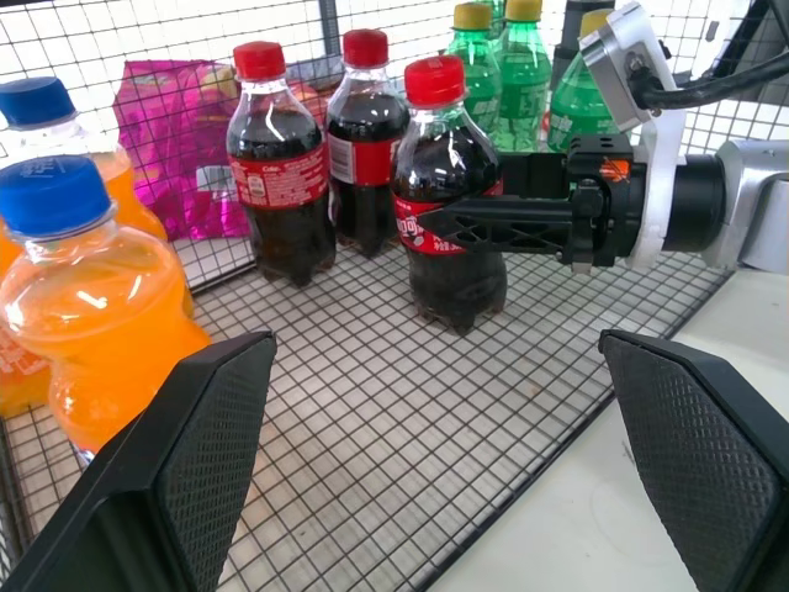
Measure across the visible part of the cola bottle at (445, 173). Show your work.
Real size ≈ 15.5 cm
Opposite edges: (426, 60), (471, 327)
Size in pixels = sqrt((471 - 426)^2 + (327 - 60)^2) = 271 px
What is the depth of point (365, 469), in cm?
23.8
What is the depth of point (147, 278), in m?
0.164
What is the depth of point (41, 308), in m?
0.151
